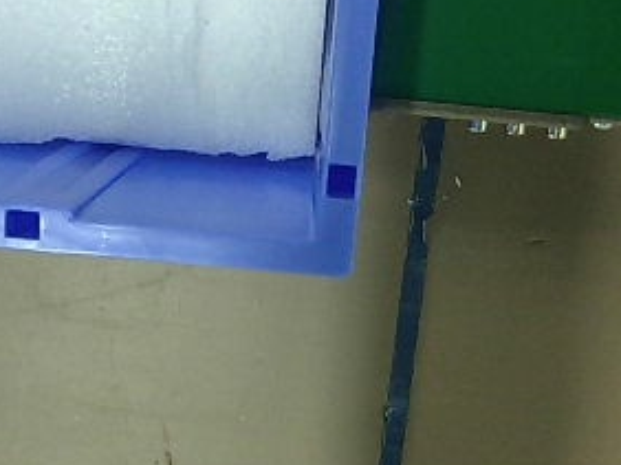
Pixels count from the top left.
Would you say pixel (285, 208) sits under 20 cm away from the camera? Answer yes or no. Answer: no
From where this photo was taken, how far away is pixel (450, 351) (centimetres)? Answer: ~46.0 cm
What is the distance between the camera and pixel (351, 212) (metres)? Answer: ~0.307 m
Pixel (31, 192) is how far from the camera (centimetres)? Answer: ~33.2 cm
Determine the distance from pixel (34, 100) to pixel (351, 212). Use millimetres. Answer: ~163 mm
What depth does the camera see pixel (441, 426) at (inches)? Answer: ~18.4 in
